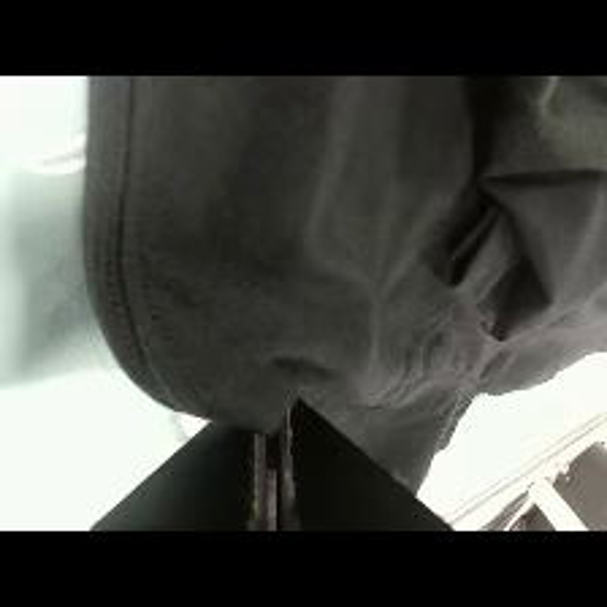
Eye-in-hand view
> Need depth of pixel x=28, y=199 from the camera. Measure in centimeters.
Roughly 12 cm
